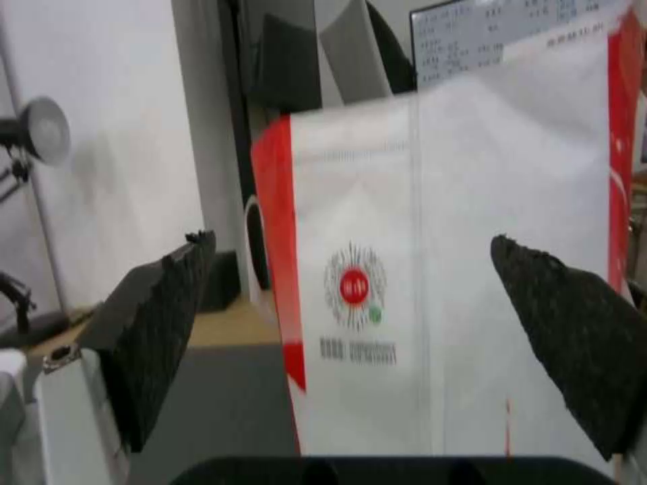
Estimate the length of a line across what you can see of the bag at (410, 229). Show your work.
Physical size ~ 23.3 cm
Opposite edges: (264, 220), (626, 243)
Apparent size = sqrt((626 - 264)**2 + (243 - 220)**2) = 363 px
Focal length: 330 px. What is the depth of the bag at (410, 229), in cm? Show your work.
Distance from the camera = focal length * physical size / apparent size = 330 * 23.3 / 363 = 21.2 cm
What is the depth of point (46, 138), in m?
0.785
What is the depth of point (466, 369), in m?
0.204
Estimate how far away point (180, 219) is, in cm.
93.3
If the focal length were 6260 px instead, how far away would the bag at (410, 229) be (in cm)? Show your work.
Distance from the camera = focal length * physical size / apparent size = 6260 * 23.3 / 363 = 401.8 cm
